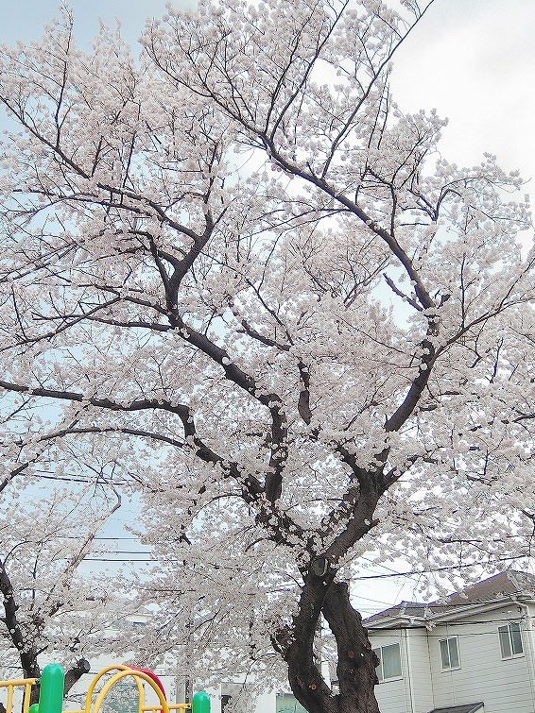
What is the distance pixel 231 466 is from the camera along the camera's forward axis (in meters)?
10.4

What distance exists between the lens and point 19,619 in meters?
13.5

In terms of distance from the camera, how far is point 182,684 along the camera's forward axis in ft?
46.7

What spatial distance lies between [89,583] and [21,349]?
6.42 meters

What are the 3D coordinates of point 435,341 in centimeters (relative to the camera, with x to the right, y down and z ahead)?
(179, -16, 837)

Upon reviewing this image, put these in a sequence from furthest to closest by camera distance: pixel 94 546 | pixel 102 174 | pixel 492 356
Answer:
pixel 94 546 → pixel 492 356 → pixel 102 174

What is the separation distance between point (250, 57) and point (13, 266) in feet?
11.3

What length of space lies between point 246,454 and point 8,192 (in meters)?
4.61

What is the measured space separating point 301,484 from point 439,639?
45.1ft

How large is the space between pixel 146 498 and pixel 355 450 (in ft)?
13.4

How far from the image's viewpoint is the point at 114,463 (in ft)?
39.7

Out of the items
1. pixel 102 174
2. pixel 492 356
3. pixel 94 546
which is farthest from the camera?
pixel 94 546

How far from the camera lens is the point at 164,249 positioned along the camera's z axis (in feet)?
30.1

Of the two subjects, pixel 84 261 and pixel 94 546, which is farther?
pixel 94 546

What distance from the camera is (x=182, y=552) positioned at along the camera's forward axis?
1117 centimetres

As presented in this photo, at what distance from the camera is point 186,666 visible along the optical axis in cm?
1230

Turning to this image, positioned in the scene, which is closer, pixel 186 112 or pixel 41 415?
pixel 186 112

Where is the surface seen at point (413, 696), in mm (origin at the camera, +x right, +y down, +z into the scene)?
(4275, 9961, 22659)

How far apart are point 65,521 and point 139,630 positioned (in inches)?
93.3

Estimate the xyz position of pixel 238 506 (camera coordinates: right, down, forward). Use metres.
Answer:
(-0.45, 2.34, 12.19)

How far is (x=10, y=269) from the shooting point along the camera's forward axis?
8810mm

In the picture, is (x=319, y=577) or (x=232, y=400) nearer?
(x=319, y=577)

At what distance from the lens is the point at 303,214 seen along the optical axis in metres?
9.49
